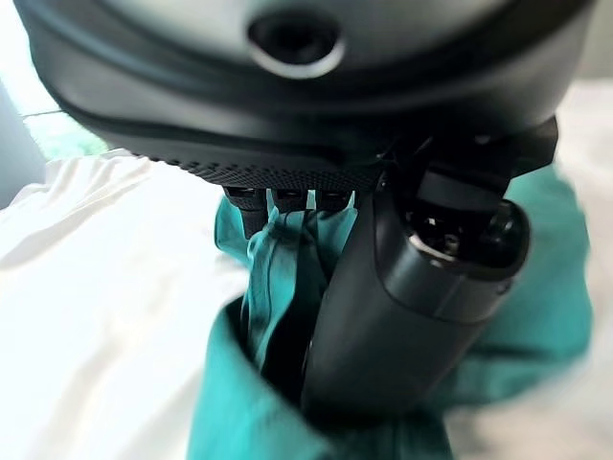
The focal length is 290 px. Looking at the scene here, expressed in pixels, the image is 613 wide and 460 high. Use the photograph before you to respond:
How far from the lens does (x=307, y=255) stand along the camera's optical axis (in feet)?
0.41

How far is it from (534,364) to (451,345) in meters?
0.06

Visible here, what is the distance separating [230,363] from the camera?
0.303 ft

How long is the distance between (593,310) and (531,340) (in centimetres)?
3.7

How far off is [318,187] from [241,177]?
22mm

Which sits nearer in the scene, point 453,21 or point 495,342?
point 453,21

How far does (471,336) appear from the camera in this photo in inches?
2.38

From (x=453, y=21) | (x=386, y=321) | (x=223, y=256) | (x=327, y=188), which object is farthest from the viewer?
(x=223, y=256)

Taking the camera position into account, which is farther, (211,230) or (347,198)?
(211,230)

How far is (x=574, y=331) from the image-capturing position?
10.0 cm

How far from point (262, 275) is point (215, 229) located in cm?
8.6

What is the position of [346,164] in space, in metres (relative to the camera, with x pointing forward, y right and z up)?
(0.062, 0.006, 0.017)

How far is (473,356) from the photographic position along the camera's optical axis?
0.11 meters

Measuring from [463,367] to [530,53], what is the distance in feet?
0.32

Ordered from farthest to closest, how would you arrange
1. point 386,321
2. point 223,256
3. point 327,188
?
1. point 223,256
2. point 327,188
3. point 386,321

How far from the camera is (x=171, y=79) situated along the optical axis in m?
0.05

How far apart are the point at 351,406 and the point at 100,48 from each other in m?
0.10

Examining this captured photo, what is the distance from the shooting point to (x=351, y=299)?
0.07 metres

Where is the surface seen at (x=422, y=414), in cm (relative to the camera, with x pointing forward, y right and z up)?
(9.0, 3.2, -5.4)

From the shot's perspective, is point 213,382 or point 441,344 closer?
point 441,344

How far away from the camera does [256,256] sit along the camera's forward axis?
13.0 cm

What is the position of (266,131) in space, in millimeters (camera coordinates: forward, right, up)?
(55, -10, 21)

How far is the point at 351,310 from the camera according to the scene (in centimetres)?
6.7
